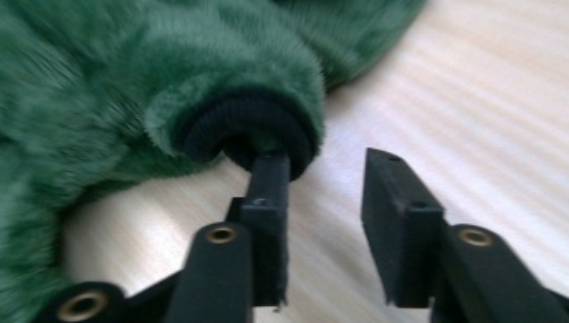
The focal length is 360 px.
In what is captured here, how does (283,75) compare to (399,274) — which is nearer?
(399,274)

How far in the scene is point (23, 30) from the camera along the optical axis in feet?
0.371

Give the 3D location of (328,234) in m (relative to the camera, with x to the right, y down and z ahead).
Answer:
(0.017, 0.027, 0.136)

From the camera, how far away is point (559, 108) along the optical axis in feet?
0.478

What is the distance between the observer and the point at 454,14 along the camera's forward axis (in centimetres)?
16.9

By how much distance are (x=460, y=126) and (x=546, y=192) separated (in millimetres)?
39

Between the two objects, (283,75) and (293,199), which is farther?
(293,199)

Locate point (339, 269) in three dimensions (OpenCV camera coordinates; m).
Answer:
(0.020, 0.039, 0.131)

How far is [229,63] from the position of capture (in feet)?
0.311

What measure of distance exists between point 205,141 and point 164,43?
29mm

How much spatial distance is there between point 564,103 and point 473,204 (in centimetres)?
6.2

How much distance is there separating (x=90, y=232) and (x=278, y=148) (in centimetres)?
9.7

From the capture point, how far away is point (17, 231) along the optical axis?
0.115 m

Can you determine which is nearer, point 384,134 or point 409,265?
point 409,265

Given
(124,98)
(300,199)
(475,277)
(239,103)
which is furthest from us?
(300,199)

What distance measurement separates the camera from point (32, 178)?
0.387ft

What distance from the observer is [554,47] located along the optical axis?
0.157 m

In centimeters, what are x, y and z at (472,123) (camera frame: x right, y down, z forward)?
(7.8, -1.6, 14.7)

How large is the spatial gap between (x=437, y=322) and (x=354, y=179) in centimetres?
7.8

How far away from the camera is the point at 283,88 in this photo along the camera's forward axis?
95 millimetres

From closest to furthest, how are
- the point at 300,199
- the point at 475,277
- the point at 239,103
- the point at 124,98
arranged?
the point at 475,277, the point at 239,103, the point at 124,98, the point at 300,199

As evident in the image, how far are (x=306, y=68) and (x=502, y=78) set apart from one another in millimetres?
100

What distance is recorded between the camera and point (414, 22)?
17.0 cm
